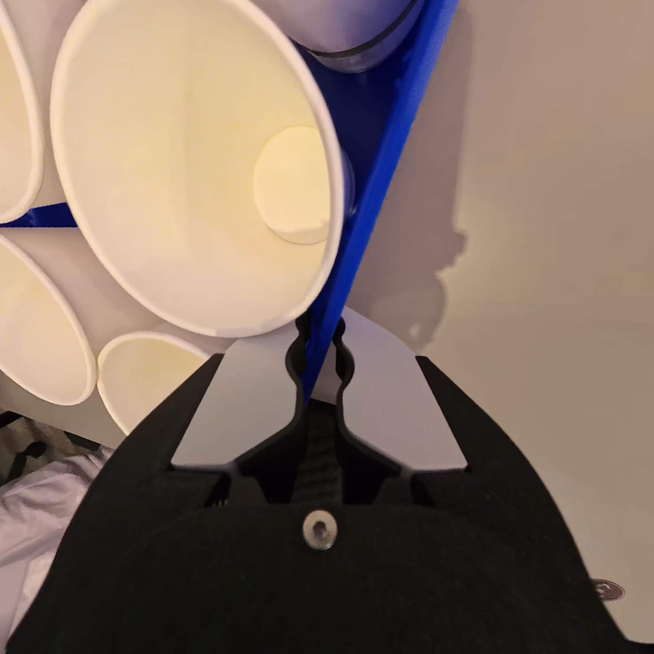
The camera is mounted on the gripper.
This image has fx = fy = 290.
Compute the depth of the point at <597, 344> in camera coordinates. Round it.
It's 0.17 m away.

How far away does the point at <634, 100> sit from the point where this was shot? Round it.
Close to 0.13 m.

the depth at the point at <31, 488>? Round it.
The camera is 0.44 m from the point at <31, 488>.

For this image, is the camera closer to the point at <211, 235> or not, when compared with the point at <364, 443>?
nope

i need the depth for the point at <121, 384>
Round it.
0.14 m.

